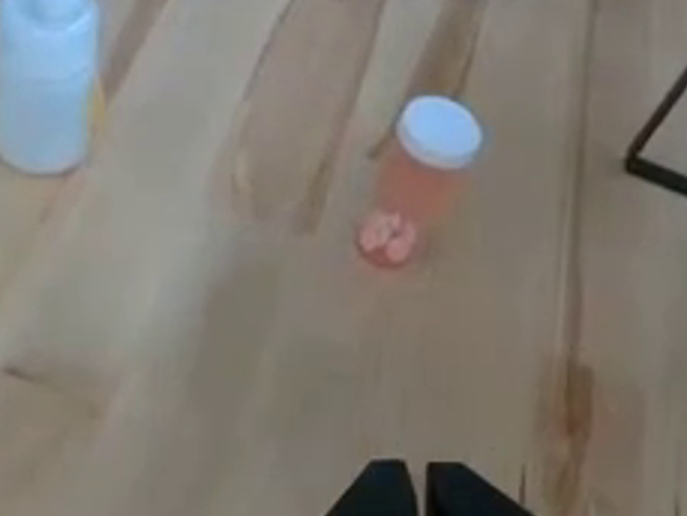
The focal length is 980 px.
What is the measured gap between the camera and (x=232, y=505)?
0.916 ft

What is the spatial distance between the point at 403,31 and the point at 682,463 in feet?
0.729

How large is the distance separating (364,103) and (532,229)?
85 millimetres

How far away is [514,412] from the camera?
1.076ft

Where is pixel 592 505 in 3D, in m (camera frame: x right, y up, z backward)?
(0.081, -0.080, -0.312)

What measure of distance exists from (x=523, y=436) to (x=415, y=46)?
7.57 inches

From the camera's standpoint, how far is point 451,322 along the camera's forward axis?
34.5 centimetres

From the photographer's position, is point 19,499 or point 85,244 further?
point 85,244

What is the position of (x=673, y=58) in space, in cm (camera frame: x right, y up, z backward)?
(16.1, 9.6, -49.0)

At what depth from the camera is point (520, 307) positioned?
14.14 inches

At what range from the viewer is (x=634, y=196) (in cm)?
41.6

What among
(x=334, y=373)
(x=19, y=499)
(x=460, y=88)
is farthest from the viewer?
(x=460, y=88)

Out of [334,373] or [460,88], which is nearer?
[334,373]

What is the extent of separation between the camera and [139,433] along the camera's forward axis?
28.6cm

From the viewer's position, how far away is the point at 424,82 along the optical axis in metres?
0.426

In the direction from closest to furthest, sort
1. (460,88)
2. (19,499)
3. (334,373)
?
(19,499), (334,373), (460,88)

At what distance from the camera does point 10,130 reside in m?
0.324

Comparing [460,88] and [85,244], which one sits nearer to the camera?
[85,244]

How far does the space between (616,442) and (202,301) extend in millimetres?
148

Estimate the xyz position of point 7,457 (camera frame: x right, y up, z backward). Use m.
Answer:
(-0.094, -0.056, -0.271)

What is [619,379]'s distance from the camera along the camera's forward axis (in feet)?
1.149

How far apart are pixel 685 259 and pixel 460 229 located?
9.8cm

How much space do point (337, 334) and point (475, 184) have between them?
0.331ft
